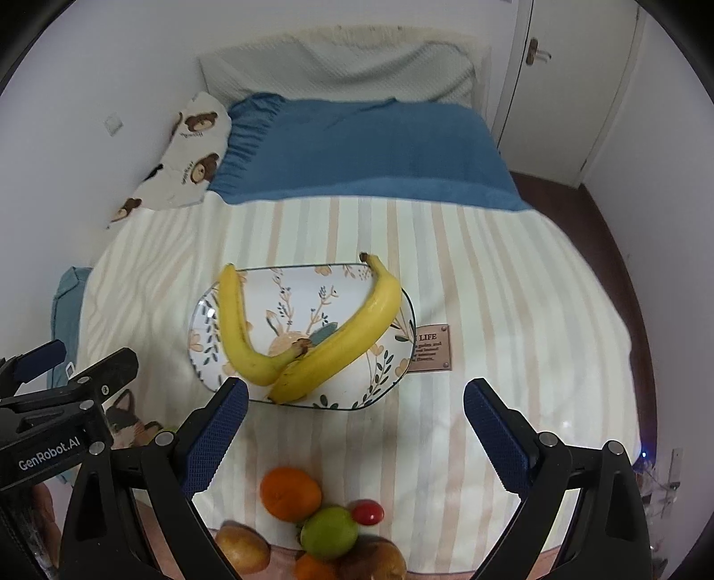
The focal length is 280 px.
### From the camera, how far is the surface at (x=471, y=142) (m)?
0.925

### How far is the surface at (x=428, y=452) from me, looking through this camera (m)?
0.218

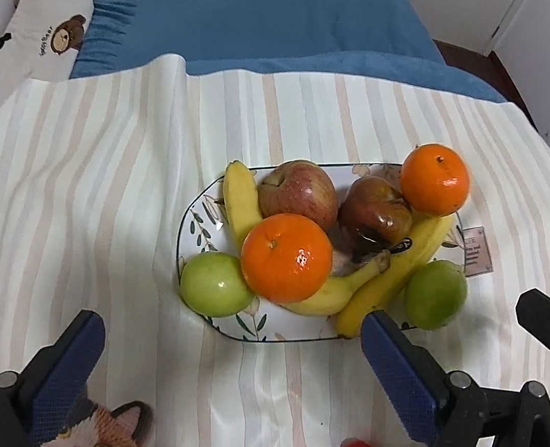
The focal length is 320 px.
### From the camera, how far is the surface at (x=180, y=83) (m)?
0.278

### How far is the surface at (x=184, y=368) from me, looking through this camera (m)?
0.228

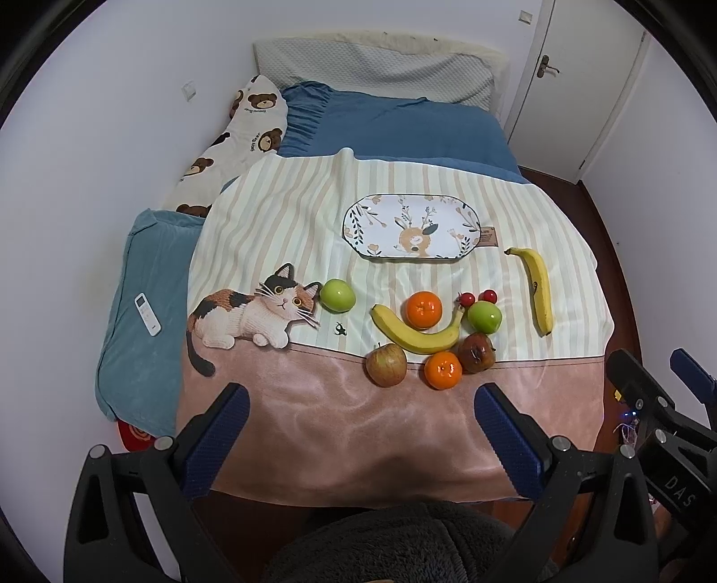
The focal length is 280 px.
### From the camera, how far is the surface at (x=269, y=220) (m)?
0.513

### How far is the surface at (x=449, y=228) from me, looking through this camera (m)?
0.518

